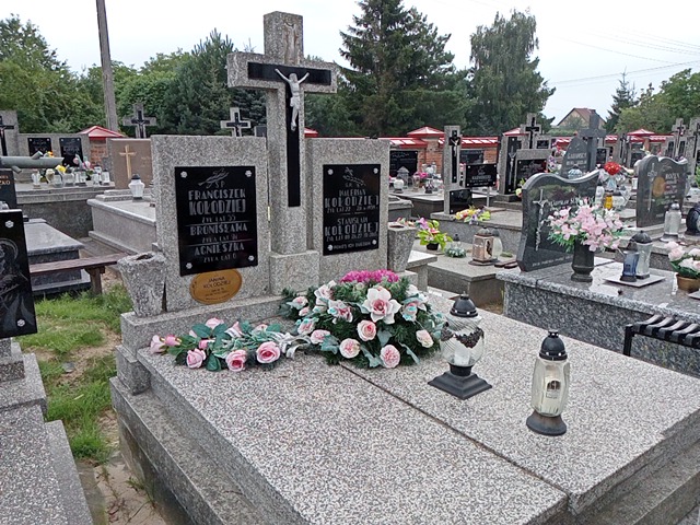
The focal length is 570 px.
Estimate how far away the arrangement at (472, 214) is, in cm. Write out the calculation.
Endpoints: (454, 215), (491, 215)
Physical size: about 37.7 cm
Apparent size = 491 - 454 = 37 px
Distance = focal length * physical size / apparent size = 570 * 37.7 / 37 = 580.8 cm
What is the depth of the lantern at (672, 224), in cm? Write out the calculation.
Endpoints: (676, 202), (669, 241)
Physical size: about 34.6 cm
Apparent size = sqrt((676 - 669)^2 + (241 - 202)^2) = 40 px
Distance = focal length * physical size / apparent size = 570 * 34.6 / 40 = 493.1 cm
